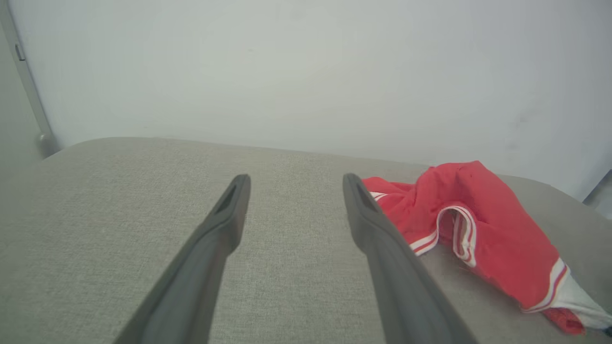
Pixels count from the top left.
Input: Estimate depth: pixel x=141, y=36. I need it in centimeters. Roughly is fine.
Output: 53
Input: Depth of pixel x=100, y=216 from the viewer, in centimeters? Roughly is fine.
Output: 25
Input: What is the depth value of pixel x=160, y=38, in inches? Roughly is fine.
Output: 21
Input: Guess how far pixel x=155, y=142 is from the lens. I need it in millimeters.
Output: 436
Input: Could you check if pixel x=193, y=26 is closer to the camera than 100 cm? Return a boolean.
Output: true
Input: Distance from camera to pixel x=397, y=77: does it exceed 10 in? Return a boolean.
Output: true
